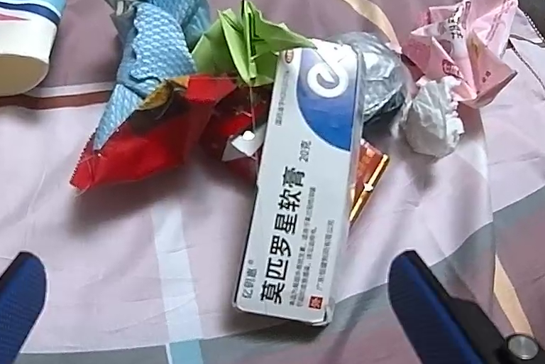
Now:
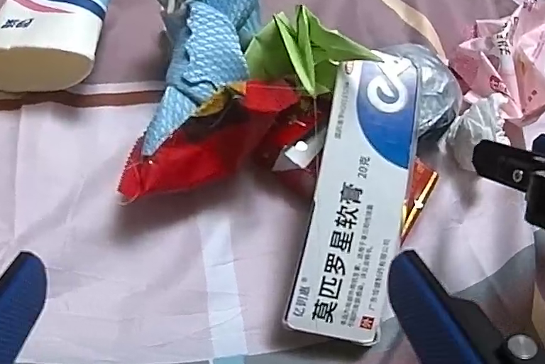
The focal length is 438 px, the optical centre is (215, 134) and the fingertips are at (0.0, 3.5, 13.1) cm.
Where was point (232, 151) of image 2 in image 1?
[178, 142]
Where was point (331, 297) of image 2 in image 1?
[278, 278]
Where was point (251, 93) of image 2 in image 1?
[193, 85]
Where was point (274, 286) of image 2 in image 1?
[226, 271]
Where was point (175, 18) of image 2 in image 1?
[124, 19]
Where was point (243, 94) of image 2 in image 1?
[184, 86]
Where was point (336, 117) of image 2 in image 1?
[276, 104]
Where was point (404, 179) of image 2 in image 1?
[346, 161]
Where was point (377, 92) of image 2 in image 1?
[318, 79]
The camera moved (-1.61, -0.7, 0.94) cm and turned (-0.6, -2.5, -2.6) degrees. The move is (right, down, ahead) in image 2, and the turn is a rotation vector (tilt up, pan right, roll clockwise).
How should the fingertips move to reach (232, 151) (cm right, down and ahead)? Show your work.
Same point in image 1: (178, 142)
Lens distortion: small
Without the rotation = (178, 142) rotated by (0.6, 2.5, 2.6) degrees = (197, 136)
Disparity in x = 197 − 232 = -35 px
Pixels from centre = 197 − 215 = -18 px
Depth = (focal length × move right − pixels from centre × move ahead) / disparity = (438 × (-1.61) − (-18) × 0.94) / (-35) = (-705.18 − (-16.92)) / (-35) = -688.26 / (-35) = 19.7 cm
Right of the camera = (x − centre x) × depth / focal length = (232 − 215) × 19.7 / 438 = 0.8 cm
Down from the camera = (y − centre y) × depth / focal length = (151 − 134) × 19.7 / 438 = 0.8 cm
From the fingertips = (right, down, depth) − fingertips = (0.8, 0.8, 19.7) − (0.0, 3.5, 13.1) = (0.8, -2.7, 6.6) cm
Between the fingers? no
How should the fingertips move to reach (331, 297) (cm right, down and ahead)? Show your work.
Same point in image 1: (278, 278)
Lens distortion: too large to triangulate
Depth by eye ≈ 16.8 cm
Right of the camera ≈ 4.8 cm
Down from the camera ≈ 6.7 cm
From the fingertips = (right, down, depth) − fingertips = (4.8, 6.7, 16.8) − (0.0, 3.5, 13.1) = (4.8, 3.2, 3.7) cm
Between the fingers? no
